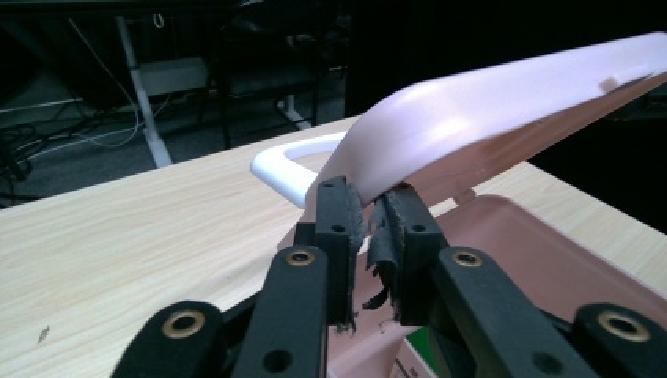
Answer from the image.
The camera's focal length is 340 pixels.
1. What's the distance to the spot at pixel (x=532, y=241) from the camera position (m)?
About 0.29 meters
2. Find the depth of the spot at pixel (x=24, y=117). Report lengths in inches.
About 68 inches
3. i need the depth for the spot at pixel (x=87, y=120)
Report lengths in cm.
About 178 centimeters
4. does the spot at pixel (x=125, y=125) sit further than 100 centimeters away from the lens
Yep
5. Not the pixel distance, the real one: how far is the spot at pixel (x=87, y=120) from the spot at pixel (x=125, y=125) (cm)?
About 19 centimeters
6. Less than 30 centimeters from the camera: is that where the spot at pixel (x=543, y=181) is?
Nope
